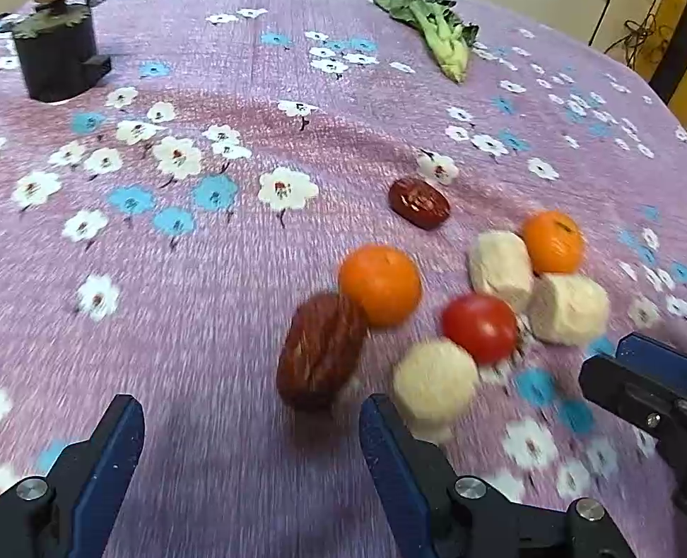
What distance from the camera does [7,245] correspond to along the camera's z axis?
15.6cm

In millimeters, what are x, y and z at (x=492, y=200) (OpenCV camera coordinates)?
(83, -42, 227)

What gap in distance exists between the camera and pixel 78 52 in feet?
0.692

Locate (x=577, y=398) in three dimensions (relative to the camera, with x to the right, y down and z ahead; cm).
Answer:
(11.5, 5.4, 18.2)

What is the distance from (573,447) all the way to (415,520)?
0.433 ft

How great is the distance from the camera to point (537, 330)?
0.189 meters

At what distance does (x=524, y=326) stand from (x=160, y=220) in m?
0.178

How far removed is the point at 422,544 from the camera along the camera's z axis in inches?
2.75

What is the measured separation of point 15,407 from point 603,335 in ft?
0.907

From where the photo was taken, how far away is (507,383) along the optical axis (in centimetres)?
17.7

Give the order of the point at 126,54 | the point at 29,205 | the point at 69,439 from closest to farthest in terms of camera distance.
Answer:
the point at 69,439 < the point at 29,205 < the point at 126,54

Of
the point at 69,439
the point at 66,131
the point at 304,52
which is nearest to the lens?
the point at 69,439

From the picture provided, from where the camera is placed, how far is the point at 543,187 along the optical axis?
0.266 metres

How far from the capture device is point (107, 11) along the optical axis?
0.313m

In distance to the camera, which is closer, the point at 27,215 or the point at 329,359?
the point at 329,359

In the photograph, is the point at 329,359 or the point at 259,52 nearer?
the point at 329,359

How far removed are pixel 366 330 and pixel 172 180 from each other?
0.395 ft

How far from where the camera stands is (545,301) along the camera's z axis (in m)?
0.181

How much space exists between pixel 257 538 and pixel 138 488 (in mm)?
43

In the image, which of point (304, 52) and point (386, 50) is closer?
point (304, 52)

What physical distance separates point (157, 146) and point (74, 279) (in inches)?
3.25

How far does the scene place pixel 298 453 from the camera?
14.1cm

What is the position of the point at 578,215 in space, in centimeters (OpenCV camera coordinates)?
(15.8, -4.2, 25.7)
